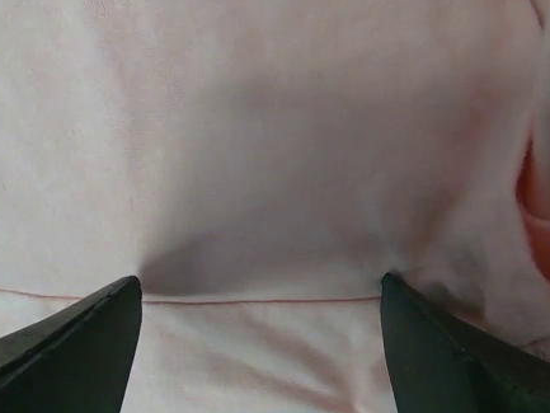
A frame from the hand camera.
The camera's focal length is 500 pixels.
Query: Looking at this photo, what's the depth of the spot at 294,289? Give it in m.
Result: Roughly 0.155 m
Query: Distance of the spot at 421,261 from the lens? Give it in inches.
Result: Roughly 5.7 in
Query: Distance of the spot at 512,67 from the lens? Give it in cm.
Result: Roughly 11.7 cm
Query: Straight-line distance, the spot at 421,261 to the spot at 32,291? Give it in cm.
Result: Roughly 12.9 cm
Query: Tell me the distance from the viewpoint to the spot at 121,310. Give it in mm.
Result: Roughly 129 mm
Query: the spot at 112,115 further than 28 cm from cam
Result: No
